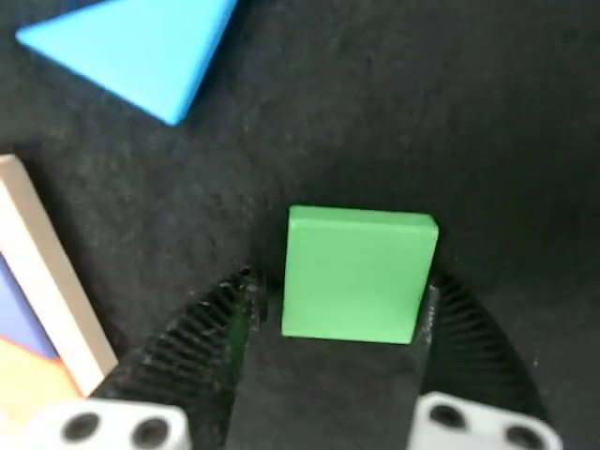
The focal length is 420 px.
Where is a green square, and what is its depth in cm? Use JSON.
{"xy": [357, 262], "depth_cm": 10.9}
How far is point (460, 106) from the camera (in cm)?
9.3
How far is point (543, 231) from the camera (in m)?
0.11
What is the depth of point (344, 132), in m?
0.10
